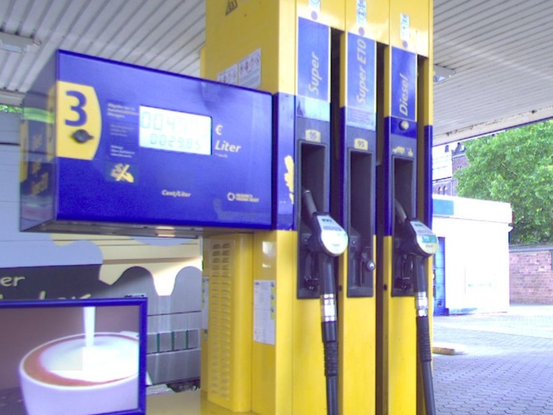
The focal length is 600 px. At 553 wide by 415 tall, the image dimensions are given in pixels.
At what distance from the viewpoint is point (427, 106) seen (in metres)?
1.74

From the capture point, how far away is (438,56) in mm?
1742

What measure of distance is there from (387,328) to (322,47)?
904 centimetres

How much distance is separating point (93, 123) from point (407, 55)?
803mm

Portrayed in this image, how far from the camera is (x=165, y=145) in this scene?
1349 millimetres

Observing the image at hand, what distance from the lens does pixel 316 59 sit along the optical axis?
1.76 metres

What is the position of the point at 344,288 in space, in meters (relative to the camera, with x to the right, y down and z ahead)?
(2.30, 2.63, 20.14)

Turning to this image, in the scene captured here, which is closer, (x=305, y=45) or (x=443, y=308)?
(x=305, y=45)

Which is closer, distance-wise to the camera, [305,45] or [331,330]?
[305,45]

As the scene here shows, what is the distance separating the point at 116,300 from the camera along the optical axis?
5308 mm

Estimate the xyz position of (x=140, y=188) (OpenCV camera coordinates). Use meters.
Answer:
(-0.27, -0.03, 1.29)

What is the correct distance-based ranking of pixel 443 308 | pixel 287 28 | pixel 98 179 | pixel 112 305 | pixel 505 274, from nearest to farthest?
1. pixel 98 179
2. pixel 287 28
3. pixel 112 305
4. pixel 443 308
5. pixel 505 274

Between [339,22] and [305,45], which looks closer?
[339,22]

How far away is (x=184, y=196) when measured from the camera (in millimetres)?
1325

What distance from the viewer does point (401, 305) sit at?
10493 millimetres

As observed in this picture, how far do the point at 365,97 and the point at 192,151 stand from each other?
1.81ft

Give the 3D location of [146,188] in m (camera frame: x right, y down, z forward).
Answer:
(-0.25, -0.03, 1.29)

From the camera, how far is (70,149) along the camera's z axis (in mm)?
1430

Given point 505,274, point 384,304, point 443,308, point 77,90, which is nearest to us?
point 77,90

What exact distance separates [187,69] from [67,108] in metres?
0.33

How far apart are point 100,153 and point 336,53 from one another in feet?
1.93

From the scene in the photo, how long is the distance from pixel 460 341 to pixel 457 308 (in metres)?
10.1

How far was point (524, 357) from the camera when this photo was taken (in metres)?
9.88
